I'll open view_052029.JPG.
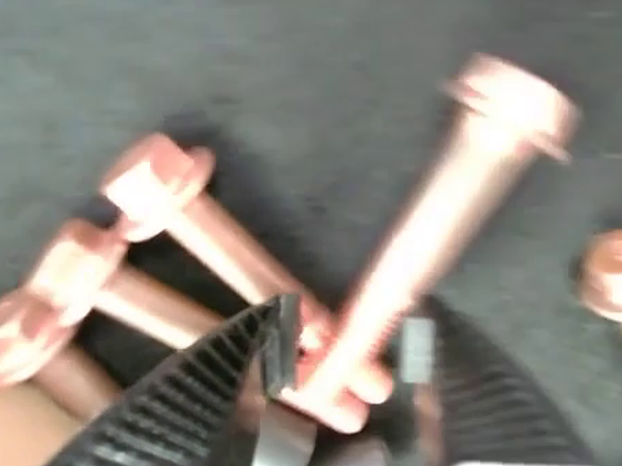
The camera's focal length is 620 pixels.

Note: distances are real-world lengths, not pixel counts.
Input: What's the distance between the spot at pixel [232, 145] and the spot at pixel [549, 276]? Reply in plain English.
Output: About 2.9 in.
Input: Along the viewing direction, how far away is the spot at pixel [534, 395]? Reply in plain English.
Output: The depth is 3.5 in.
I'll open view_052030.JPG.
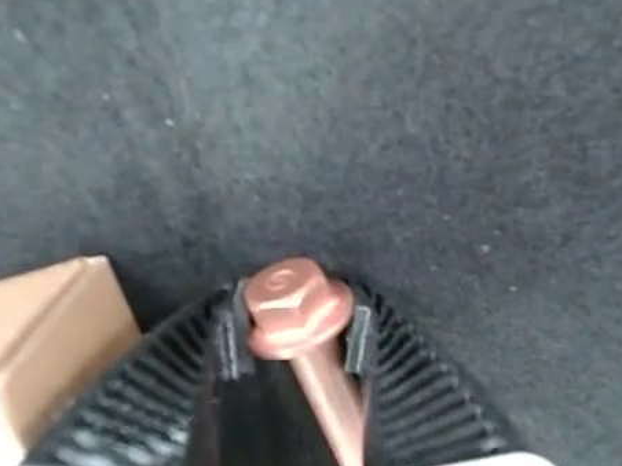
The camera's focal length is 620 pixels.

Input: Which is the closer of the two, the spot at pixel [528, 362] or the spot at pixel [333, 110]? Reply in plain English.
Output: It's the spot at pixel [333, 110].
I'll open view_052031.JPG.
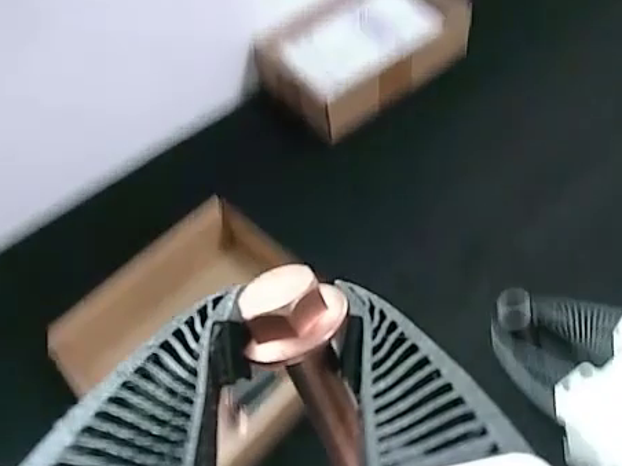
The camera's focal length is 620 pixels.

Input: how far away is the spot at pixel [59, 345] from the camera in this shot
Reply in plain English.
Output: Looks like 17.6 in.
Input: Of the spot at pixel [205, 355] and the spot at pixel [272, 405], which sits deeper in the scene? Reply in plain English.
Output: That's the spot at pixel [272, 405].
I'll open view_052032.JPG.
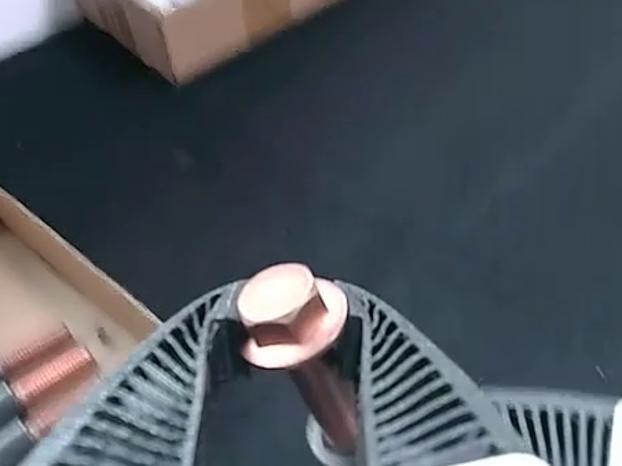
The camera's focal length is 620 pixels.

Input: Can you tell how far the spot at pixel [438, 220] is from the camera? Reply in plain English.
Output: The spot at pixel [438, 220] sits about 13.3 in away.
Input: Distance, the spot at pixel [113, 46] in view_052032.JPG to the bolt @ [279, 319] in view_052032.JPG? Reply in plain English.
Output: About 14.2 in.
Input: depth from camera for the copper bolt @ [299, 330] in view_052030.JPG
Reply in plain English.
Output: Its depth is about 4.6 in.
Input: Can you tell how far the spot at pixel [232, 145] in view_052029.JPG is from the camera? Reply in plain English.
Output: It's roughly 4.8 in from the lens.
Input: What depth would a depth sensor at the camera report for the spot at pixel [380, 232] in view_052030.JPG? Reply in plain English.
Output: I'd say 5.2 in.
